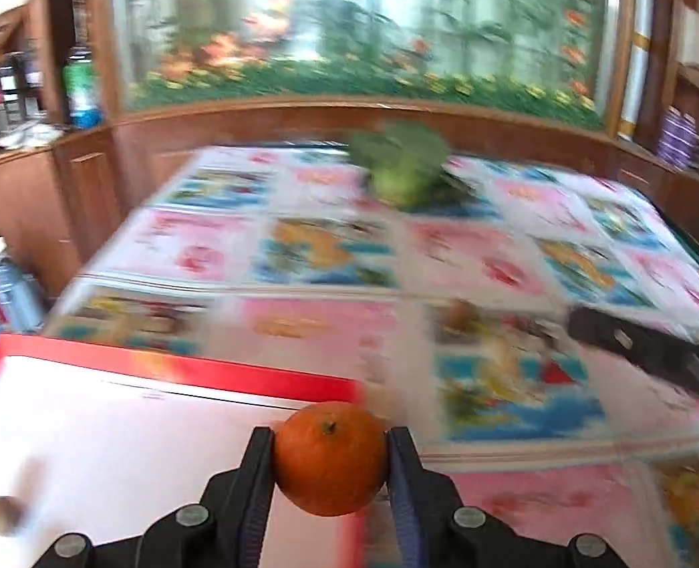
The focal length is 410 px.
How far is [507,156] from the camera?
4.115 ft

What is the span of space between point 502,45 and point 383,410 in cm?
137.2

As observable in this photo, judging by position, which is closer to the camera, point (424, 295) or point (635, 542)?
point (635, 542)

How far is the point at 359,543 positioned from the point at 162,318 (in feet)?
0.736

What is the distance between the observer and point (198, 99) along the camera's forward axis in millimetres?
1174

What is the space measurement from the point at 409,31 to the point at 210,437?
51.81 inches

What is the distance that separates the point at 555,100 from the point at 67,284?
6.244 feet

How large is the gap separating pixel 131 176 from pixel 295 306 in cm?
126.3

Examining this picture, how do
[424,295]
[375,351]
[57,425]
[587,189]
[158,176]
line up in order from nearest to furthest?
1. [57,425]
2. [375,351]
3. [424,295]
4. [587,189]
5. [158,176]

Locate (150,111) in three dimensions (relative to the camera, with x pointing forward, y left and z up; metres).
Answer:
(1.163, 0.642, 0.593)

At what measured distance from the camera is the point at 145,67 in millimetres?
1120

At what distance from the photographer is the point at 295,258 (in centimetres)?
36.7

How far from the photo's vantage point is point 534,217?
0.478 metres

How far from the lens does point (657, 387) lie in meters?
0.252

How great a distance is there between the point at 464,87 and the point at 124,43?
1127 millimetres

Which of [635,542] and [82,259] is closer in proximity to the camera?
[635,542]

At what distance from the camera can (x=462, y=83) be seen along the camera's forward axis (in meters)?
1.204

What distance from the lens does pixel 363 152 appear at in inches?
17.26

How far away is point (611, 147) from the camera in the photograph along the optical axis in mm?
1204

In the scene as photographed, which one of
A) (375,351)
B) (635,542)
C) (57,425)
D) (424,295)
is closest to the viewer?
(635,542)

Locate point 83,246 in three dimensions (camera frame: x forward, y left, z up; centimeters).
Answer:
(126.0, 95.0, 16.6)

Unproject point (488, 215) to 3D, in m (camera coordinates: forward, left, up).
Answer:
(0.467, -0.165, 0.084)

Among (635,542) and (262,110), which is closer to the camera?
(635,542)
